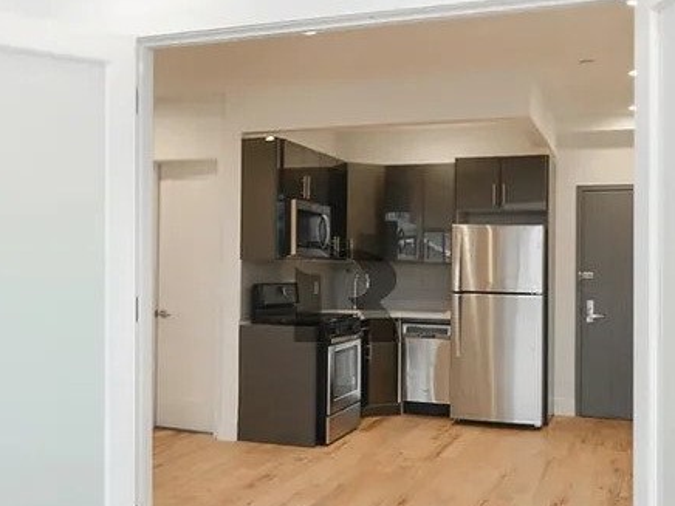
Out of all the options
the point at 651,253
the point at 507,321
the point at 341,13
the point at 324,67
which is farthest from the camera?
the point at 507,321

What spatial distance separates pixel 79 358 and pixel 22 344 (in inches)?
8.0

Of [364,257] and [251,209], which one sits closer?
[251,209]

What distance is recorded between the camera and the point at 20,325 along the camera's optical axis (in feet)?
9.06

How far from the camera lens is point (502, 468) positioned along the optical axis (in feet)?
17.3

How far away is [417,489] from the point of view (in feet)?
15.5

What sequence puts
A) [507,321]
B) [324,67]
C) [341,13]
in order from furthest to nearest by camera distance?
[507,321], [324,67], [341,13]

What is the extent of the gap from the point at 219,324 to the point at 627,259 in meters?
3.76

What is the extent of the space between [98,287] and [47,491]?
0.74 metres

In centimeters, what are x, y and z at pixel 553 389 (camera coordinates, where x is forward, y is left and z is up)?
(734, -200, -128)

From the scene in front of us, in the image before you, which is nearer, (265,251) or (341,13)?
(341,13)

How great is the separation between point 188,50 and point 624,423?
487 cm

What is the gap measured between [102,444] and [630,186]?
19.1 feet

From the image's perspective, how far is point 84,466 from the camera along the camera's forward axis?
9.36 feet

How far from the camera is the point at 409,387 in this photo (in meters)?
7.16

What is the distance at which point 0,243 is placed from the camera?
2.73m

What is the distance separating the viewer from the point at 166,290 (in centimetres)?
655

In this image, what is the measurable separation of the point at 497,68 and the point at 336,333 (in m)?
2.26

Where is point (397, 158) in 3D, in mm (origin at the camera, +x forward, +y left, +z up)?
(7637, -566, 885)

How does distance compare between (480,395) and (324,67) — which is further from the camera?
(480,395)

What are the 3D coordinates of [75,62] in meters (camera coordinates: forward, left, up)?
(2.90, 0.94, 0.68)

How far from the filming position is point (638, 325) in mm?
2255

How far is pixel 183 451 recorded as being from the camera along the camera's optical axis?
5.66m
